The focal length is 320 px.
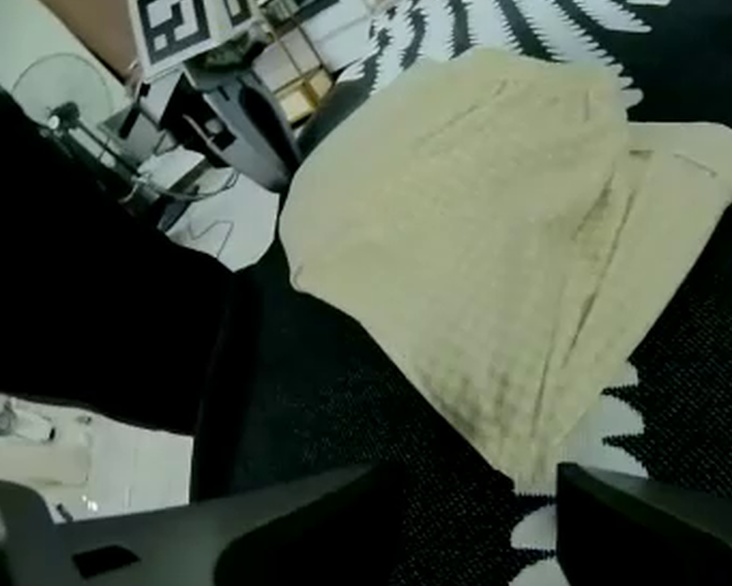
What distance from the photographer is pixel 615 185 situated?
4.13 inches

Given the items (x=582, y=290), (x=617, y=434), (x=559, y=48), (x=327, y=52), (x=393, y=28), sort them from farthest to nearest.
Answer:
(x=327, y=52) → (x=393, y=28) → (x=559, y=48) → (x=582, y=290) → (x=617, y=434)

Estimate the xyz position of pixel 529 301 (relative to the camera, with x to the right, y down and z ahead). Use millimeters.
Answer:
(58, 3, 107)

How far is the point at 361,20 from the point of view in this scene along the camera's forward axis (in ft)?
4.604

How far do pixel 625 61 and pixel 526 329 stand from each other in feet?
0.811

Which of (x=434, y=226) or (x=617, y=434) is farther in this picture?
(x=434, y=226)

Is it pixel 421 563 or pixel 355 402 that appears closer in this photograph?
pixel 421 563

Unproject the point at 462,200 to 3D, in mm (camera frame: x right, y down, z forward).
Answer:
(43, -44, 145)

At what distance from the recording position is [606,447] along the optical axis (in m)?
0.076

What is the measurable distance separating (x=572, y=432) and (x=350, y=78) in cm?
47.8

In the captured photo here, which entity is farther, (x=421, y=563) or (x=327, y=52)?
(x=327, y=52)

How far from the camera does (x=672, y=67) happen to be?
5.52 inches

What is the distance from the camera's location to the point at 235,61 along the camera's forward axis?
0.824 feet

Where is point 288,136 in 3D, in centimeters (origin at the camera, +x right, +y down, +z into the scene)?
(-7.7, -14.4, 30.2)

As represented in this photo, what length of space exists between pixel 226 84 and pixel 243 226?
132.3 centimetres

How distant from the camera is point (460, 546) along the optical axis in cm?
8.9

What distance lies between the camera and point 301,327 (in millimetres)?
194

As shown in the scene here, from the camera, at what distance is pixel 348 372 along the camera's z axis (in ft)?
0.511

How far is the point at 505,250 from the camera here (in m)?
0.120

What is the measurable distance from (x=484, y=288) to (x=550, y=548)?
94 mm

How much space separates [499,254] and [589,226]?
1.52 inches

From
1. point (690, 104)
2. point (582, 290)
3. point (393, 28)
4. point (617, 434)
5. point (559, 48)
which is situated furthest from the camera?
point (393, 28)

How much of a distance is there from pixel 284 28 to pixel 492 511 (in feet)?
6.719
